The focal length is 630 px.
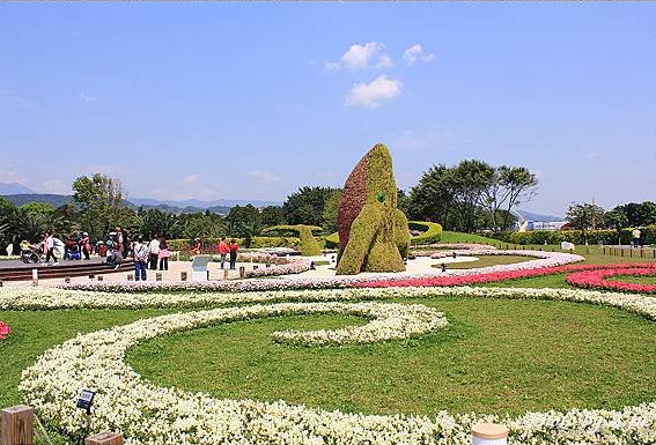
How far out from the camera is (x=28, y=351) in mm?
7727

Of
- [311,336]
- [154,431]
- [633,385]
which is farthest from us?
[311,336]

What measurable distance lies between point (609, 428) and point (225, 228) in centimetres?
3128

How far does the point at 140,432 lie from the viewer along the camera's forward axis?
4819mm

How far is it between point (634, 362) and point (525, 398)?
6.15 ft

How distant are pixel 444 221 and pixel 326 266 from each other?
26.7 meters

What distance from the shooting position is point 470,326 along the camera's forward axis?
28.8ft

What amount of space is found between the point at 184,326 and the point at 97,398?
3434 mm

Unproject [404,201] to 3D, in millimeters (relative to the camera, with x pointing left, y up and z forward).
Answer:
(-5697, 1554, 47205)

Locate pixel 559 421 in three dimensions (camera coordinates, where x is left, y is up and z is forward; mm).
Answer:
(-1743, -1499, 4769)

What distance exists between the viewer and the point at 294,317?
32.1ft

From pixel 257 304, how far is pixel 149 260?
1024 centimetres

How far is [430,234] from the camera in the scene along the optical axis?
106ft

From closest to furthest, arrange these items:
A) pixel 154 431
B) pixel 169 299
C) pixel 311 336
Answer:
pixel 154 431 < pixel 311 336 < pixel 169 299

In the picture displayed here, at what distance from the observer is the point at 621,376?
634 cm

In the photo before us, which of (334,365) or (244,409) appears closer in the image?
(244,409)

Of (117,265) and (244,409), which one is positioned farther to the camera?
(117,265)

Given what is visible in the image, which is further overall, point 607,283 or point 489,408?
point 607,283

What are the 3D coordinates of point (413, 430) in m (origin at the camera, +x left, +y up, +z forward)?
(-0.64, -1.56, 4.73)

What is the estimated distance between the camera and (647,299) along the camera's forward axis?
10224 millimetres

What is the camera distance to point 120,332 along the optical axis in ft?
26.8

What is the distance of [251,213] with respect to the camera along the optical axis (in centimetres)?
4289

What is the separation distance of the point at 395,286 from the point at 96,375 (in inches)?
306
